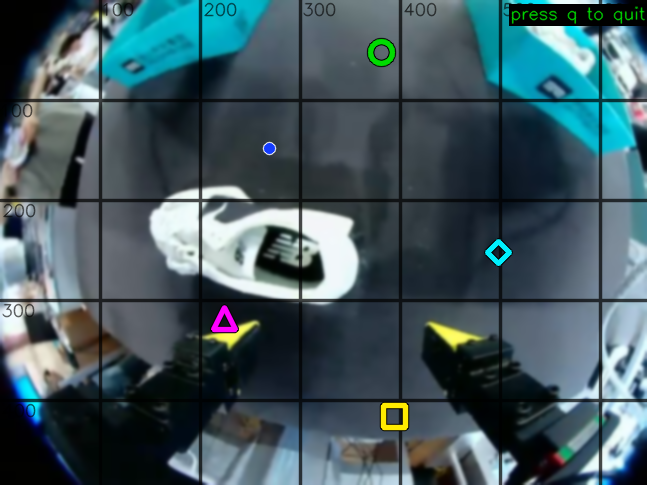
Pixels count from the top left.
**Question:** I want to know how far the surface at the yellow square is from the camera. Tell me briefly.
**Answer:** 28.3 cm.

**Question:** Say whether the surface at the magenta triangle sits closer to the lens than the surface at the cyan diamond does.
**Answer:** No.

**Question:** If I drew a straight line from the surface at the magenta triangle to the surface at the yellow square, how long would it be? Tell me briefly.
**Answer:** ~31.8 cm

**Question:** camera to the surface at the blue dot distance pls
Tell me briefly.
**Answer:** Roughly 27.6 cm.

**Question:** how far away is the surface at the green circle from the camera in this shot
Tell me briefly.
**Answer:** 24.2 cm.

